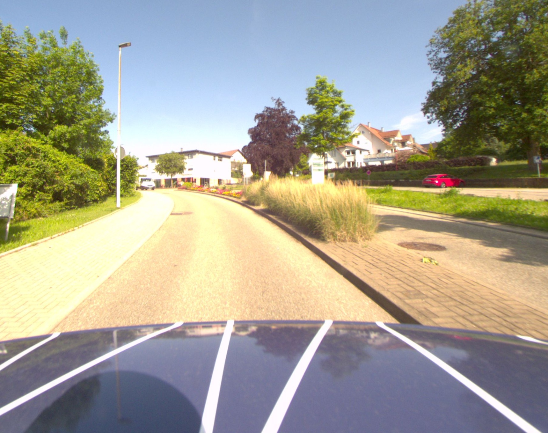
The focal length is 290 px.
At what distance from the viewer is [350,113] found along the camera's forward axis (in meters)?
23.7

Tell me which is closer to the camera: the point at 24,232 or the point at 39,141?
the point at 24,232

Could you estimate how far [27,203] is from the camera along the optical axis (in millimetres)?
8726

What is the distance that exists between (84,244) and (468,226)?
10.4 m

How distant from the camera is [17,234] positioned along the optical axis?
6.91m

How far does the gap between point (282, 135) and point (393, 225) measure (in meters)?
49.4

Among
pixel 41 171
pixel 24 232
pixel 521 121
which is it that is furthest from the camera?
pixel 521 121

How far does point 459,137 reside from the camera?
36861 millimetres

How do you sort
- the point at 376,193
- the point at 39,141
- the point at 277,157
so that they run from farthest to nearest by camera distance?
the point at 277,157, the point at 376,193, the point at 39,141

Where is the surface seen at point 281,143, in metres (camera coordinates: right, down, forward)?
(1.10, -15.29, 59.96)

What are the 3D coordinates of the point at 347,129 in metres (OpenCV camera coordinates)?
(5.97, -7.40, 24.85)

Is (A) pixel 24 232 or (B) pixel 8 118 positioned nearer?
(A) pixel 24 232

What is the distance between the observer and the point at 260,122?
57.2 meters

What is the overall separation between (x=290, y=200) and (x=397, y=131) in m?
79.8

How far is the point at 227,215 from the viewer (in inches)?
469

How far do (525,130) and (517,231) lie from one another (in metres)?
25.9

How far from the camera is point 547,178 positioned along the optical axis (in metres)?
28.1

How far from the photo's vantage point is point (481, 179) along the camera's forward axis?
33195 millimetres

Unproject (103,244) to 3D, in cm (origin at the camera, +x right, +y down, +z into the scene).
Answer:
(-424, 69, 675)

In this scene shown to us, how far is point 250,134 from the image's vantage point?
5901 centimetres

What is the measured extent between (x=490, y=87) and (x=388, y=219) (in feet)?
92.2

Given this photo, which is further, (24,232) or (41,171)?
(41,171)

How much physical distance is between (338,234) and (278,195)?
4137mm
